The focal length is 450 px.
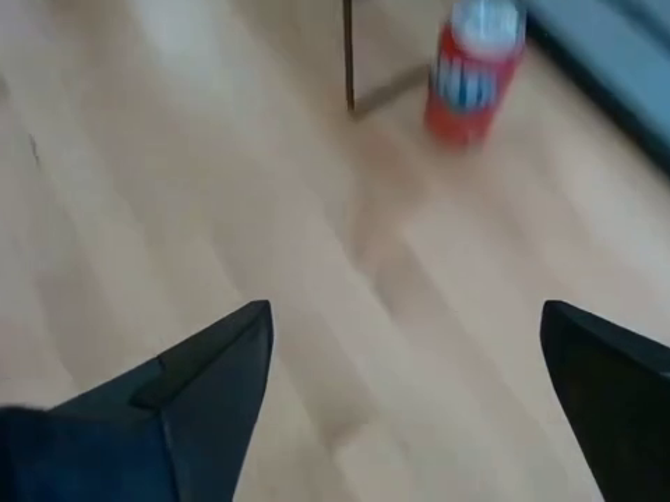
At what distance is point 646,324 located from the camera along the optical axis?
1.162 ft

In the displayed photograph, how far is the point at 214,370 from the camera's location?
74 millimetres

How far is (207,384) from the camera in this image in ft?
0.237

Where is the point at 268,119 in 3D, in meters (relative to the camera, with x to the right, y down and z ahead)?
(-0.063, -0.128, 0.446)

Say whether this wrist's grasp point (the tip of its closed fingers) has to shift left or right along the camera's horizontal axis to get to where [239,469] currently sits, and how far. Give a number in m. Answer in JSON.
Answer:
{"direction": "left", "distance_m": 0.037}

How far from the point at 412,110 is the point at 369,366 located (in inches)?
9.82

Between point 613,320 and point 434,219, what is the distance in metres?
0.170

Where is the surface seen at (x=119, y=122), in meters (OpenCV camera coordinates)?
(-0.208, -0.125, 0.453)

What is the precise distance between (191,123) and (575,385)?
1.416 feet

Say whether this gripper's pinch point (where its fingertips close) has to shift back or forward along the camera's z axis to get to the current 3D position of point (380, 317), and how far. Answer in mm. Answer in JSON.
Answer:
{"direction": "forward", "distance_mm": 261}

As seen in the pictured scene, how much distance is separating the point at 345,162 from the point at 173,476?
379 millimetres

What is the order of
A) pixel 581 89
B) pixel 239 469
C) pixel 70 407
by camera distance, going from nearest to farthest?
1. pixel 70 407
2. pixel 239 469
3. pixel 581 89

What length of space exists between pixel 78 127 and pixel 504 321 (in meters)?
0.433

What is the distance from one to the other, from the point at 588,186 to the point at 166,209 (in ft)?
1.261

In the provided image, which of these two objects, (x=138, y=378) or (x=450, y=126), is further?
(x=450, y=126)

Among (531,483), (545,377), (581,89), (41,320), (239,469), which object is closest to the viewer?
(239,469)

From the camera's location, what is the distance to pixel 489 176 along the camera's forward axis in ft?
1.352

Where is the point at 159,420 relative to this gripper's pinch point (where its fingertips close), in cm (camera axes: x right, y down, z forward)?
(-4.1, 0.3, -4.8)

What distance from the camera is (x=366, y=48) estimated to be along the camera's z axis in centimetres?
47.5

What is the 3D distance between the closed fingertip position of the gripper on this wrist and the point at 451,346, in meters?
0.266

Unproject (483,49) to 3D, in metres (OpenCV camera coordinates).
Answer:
(0.106, -0.143, 0.314)

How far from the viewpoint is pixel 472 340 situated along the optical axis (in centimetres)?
35.8

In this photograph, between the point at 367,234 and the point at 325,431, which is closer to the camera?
the point at 325,431

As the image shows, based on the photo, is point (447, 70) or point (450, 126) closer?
point (447, 70)

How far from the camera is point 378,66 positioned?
1.526 feet

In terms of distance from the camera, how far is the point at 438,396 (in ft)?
1.127

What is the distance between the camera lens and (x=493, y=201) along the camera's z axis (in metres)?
0.402
